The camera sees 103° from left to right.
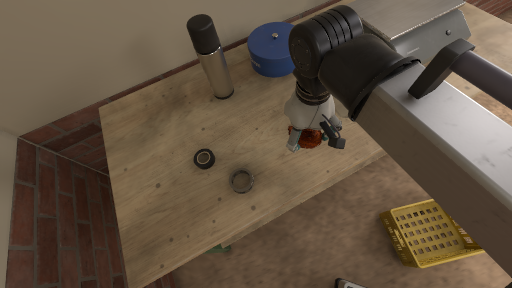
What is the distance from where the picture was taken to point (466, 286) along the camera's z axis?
1.121 metres

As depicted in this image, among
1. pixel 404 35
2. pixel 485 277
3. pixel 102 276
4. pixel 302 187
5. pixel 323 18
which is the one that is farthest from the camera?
pixel 485 277

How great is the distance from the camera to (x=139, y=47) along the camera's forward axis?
715 mm

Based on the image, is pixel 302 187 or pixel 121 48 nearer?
pixel 302 187

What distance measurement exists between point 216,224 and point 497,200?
514 mm

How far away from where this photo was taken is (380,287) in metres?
1.157

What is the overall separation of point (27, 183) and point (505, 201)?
3.707 feet

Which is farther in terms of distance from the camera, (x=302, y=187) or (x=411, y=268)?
(x=411, y=268)

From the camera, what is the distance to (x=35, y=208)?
2.289 ft

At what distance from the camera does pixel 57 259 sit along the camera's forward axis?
26.79 inches

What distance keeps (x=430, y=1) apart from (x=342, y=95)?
813 millimetres

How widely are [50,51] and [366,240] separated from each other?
5.582 ft

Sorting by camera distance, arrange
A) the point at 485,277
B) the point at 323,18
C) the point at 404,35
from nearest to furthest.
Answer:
1. the point at 323,18
2. the point at 404,35
3. the point at 485,277

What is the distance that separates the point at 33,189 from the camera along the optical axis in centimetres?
72.1

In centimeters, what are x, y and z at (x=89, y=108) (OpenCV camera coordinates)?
(-65.4, -13.9, 80.2)

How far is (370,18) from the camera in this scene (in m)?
0.692

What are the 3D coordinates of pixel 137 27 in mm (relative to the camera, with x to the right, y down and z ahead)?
(-386, -379, 665)

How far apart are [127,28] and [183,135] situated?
0.382 meters

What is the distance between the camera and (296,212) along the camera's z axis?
1387 mm

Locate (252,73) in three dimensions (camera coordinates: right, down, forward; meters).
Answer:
(-0.013, -0.268, 0.778)

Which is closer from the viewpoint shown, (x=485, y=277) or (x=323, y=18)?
(x=323, y=18)

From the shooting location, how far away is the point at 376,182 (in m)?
1.422

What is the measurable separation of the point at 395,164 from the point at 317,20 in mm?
1564
